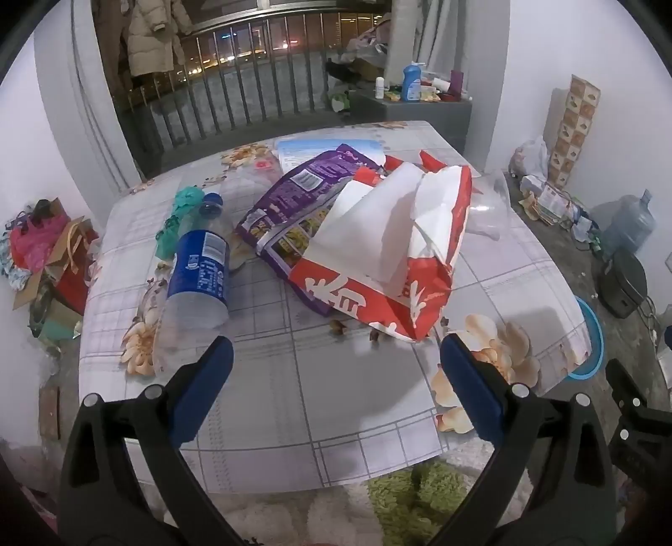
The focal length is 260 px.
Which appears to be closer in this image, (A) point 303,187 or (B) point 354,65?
(A) point 303,187

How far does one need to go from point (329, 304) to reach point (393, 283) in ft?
0.18

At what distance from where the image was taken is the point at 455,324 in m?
0.22

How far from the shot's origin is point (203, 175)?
16.85 inches

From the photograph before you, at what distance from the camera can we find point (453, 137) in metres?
1.15

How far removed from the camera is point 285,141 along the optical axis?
1.112 ft

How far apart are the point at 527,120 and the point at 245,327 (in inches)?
67.36

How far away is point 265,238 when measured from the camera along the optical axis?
0.26 metres

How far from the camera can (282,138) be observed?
0.48 meters

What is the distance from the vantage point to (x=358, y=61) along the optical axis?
1307 mm

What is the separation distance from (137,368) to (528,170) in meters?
1.76

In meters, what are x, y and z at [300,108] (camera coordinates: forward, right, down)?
(2.087, -0.354, -1.495)

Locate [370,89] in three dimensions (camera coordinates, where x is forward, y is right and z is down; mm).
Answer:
(1061, 162, -889)

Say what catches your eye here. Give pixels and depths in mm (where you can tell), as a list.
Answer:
- table (345, 378): 192 mm
- green wrapper (177, 219): 277 mm
- empty plastic bottle (198, 273): 198 mm
- clear plastic cup (492, 206)
- purple snack bag (303, 198): 281 mm

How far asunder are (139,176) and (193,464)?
143.1cm

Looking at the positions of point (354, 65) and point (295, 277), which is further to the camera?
point (354, 65)

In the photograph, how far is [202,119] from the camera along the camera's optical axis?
6.102ft

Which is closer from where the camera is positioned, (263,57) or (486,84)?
(486,84)
